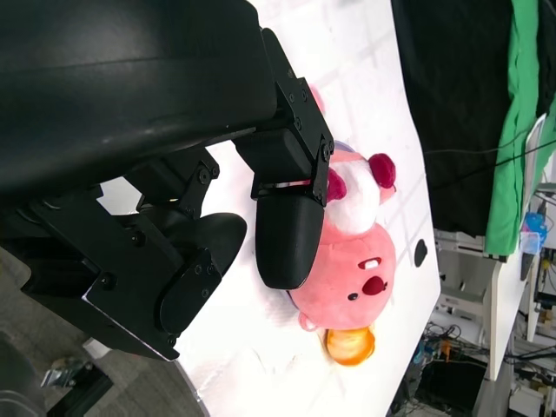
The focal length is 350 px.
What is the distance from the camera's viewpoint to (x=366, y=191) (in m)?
0.31

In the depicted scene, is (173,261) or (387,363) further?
(387,363)

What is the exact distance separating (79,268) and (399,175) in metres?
0.57

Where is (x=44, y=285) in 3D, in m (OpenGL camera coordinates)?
(-0.052, -0.017, -0.075)

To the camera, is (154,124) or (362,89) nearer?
(154,124)

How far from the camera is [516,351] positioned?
2.72m

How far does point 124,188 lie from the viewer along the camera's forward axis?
0.24 metres

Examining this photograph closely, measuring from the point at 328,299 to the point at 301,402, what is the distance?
0.19 m

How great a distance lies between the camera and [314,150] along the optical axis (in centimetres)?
13.5

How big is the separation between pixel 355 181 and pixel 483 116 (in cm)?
67.5

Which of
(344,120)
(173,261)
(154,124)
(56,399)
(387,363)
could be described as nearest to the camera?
(154,124)

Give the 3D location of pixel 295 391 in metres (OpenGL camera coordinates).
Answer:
(0.016, -0.226, -0.422)

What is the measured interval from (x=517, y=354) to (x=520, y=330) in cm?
32.6

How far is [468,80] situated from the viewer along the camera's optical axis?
77.4 cm

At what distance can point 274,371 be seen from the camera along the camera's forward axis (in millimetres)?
388

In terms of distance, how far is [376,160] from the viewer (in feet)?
1.03

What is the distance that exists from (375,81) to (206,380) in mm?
439

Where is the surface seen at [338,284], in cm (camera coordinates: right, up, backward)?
(5.2, -7.1, -32.2)

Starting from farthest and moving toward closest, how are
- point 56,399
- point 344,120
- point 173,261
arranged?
1. point 56,399
2. point 344,120
3. point 173,261

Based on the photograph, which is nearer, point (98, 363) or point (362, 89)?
point (362, 89)

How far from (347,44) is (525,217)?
4.060ft

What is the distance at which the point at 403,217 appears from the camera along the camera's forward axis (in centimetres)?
62.0

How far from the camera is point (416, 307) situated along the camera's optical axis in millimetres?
718
